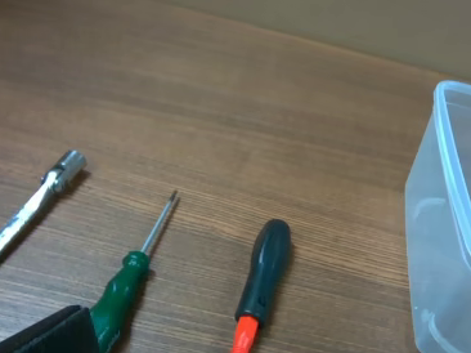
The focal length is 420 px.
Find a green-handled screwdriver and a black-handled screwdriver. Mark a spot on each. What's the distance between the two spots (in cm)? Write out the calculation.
Green-handled screwdriver: pixel (110, 311), depth ≈ 21.8 cm
Black-handled screwdriver: pixel (273, 242), depth ≈ 27.0 cm
Offset in the image plane ≈ 8.8 cm
Depth offset = 27.0 - 21.8 = 5.2 cm
Total distance = √(offset in the image plane² + depth offset²) = √(8.8² + 5.2²) = 10.2 cm
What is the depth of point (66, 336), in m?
0.08
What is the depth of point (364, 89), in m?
0.49
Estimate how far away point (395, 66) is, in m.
0.56
